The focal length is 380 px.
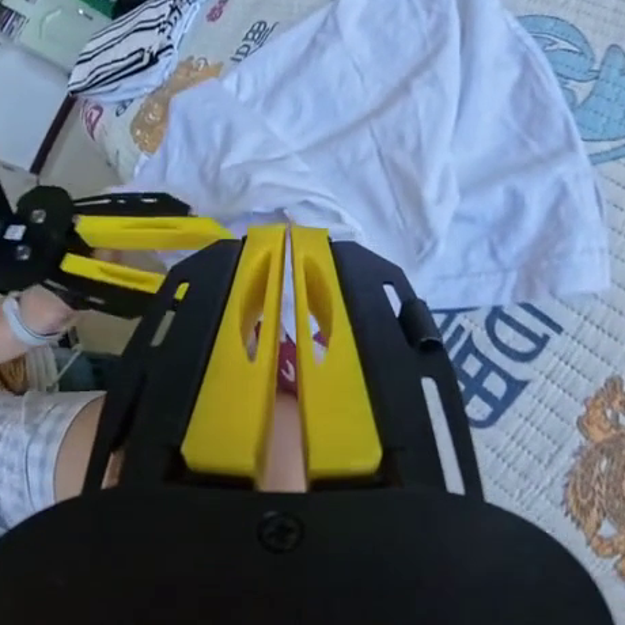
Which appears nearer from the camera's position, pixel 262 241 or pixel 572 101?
pixel 262 241

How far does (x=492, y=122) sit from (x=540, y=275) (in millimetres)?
101

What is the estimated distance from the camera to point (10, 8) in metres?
1.11

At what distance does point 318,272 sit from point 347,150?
198 mm

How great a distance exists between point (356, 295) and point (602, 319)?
164 millimetres

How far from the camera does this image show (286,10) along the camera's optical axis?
33.7cm

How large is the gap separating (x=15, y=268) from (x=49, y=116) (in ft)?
8.88

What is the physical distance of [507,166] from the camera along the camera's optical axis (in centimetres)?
20.0

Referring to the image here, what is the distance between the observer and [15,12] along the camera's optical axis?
1157 millimetres

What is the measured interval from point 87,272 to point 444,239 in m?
0.21

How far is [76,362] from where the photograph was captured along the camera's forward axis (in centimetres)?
95.7

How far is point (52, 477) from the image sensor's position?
19.2 cm

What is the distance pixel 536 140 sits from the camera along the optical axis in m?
0.19

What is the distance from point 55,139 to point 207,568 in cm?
302.9

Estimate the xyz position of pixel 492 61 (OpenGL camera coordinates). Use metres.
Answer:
(0.127, 0.162, -0.206)

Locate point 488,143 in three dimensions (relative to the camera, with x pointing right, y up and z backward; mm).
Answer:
(112, 100, -208)

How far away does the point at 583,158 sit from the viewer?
0.561ft

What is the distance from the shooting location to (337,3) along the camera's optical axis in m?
0.28

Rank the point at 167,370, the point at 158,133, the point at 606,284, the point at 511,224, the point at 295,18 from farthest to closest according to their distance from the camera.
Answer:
the point at 158,133 > the point at 295,18 > the point at 511,224 > the point at 606,284 > the point at 167,370

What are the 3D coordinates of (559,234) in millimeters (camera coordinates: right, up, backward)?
(133, 36, -180)

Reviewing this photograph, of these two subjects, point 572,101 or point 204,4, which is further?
point 204,4

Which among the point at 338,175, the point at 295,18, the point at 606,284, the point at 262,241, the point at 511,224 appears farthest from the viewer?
the point at 295,18

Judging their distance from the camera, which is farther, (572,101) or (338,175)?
(338,175)
